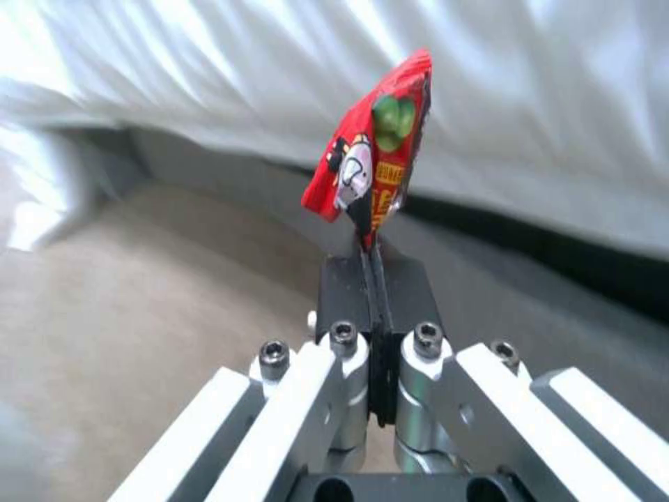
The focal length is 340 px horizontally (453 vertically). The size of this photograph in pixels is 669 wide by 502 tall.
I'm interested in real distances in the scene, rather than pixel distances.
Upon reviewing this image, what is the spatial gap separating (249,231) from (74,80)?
1.146 feet

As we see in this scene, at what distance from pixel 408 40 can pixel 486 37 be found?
0.188 ft

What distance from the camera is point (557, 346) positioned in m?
0.36

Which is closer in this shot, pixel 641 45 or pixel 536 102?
pixel 641 45

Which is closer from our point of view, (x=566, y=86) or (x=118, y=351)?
(x=566, y=86)

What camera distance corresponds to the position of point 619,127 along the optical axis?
0.23m

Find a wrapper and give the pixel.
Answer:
(373, 149)

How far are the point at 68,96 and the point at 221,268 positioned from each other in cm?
34.2

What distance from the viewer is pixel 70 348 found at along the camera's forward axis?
0.60 m

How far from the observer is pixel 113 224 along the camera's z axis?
79.6 cm

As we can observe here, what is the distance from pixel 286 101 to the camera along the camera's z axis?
35.8cm

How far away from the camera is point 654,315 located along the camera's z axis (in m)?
0.31

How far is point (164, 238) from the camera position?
29.43 inches

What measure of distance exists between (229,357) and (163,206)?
1.327ft

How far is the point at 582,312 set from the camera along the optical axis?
336mm

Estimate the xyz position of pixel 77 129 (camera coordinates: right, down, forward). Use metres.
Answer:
(-0.570, -0.204, 0.746)

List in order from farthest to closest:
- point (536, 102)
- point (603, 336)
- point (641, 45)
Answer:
point (603, 336) > point (536, 102) > point (641, 45)

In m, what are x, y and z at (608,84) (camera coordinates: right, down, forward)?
(0.174, -0.080, 0.216)
